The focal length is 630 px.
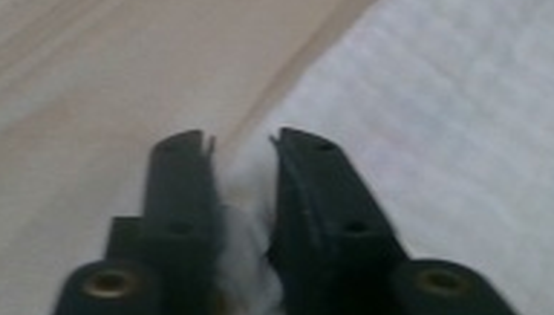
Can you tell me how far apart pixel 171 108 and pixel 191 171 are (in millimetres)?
41

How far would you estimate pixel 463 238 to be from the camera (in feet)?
0.343

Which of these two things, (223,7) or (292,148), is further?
(223,7)

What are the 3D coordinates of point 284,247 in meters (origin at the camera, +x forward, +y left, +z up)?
(0.089, -0.001, -0.012)

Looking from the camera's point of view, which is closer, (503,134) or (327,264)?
(327,264)

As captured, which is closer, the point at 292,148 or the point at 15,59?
the point at 292,148

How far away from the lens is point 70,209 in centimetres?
11.3

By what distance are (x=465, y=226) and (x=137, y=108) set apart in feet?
0.213

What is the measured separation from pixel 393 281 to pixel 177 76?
0.241 ft

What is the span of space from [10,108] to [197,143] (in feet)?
0.155

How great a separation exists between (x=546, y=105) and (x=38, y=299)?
3.98 inches

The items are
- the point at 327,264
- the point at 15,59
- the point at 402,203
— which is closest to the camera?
the point at 327,264

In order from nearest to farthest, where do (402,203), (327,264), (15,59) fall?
1. (327,264)
2. (402,203)
3. (15,59)

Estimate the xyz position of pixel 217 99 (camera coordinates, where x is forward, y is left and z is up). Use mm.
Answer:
(129, 13, 12)

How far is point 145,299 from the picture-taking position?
0.214ft

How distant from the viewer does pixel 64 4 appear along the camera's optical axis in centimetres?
13.5

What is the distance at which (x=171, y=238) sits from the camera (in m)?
0.073

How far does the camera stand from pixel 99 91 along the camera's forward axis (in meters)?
0.126

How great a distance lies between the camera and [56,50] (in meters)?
0.129

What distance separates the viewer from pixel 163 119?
125 millimetres

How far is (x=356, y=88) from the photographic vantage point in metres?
0.118

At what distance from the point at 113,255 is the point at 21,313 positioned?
38 millimetres

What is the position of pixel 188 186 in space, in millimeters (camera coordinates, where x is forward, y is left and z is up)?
(85, 12, -4)
